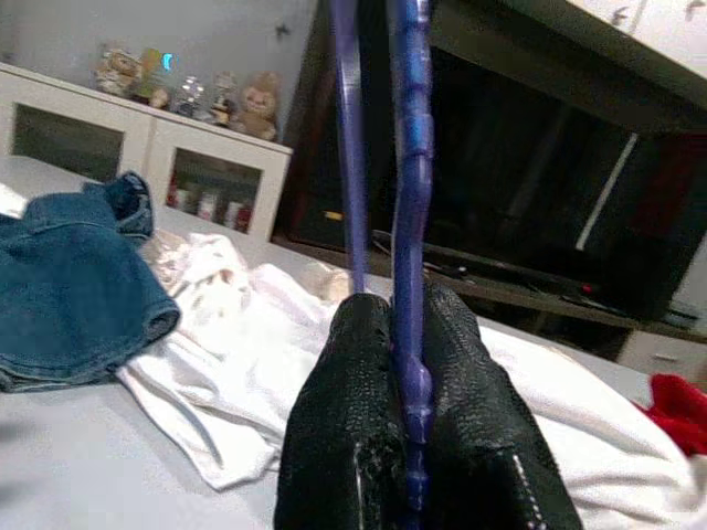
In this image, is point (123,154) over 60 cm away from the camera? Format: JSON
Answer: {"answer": true}
